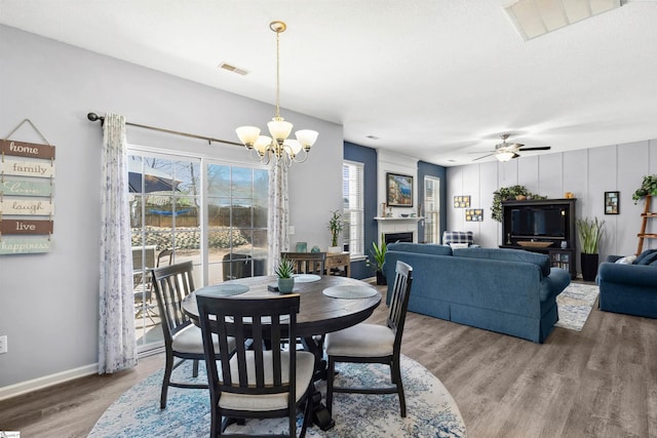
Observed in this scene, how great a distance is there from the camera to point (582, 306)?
185 inches

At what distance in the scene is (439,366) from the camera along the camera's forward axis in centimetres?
291

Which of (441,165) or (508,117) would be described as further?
(441,165)

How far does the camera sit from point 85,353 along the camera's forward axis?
9.30 feet

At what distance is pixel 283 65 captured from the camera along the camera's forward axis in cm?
309

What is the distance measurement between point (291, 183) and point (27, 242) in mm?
2739

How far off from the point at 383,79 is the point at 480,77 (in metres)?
1.01

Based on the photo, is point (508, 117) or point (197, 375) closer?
point (197, 375)

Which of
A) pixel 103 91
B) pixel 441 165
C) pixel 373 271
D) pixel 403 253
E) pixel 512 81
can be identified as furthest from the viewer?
pixel 441 165

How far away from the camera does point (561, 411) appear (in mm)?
2219

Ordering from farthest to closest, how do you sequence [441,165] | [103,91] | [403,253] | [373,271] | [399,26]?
[441,165] → [373,271] → [403,253] → [103,91] → [399,26]

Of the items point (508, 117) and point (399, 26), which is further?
point (508, 117)

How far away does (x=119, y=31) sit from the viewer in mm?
2545

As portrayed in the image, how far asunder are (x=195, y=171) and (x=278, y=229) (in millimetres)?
1180

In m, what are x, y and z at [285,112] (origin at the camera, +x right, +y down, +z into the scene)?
(-0.57, -1.44, 4.33)

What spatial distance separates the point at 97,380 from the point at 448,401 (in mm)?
2870

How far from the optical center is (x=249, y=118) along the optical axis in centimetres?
398

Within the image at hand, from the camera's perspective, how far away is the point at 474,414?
7.22 feet

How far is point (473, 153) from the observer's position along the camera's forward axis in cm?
723

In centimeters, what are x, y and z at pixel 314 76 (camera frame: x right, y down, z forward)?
(-14, -148, 334)

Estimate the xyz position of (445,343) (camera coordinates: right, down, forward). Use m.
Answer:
(1.25, 1.33, 3.44)

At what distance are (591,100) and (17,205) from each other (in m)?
5.99

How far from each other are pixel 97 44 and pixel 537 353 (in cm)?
493
